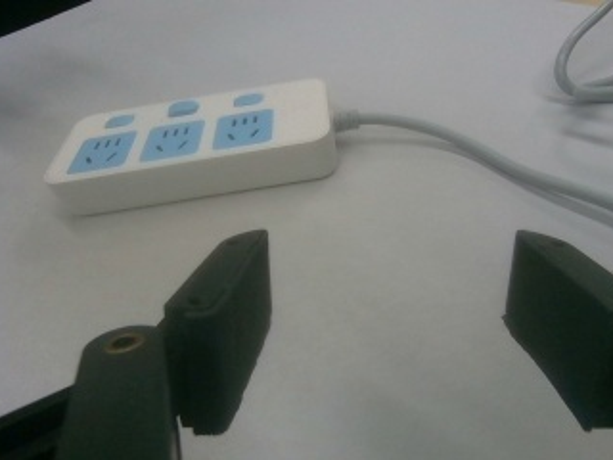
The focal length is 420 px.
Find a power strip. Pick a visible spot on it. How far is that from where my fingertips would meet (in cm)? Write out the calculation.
Where the fingertips would meet: pixel (386, 254), depth ~ 11.2 cm
Power strip: pixel (215, 144), depth ~ 23.5 cm
Ahead = object depth - fingertip depth = 23.5 - 11.2 = 12.3 cm
Right of the fingertips ~ -8.7 cm
Down from the fingertips ~ -5.5 cm
Straight-line distance = sqrt(ahead**2 + right**2 + down**2) = sqrt(12.3**2 + (-8.7)**2 + (-5.5)**2) = 16.0 cm
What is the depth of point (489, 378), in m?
0.164
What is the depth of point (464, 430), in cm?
15.3
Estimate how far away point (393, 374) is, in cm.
16.9
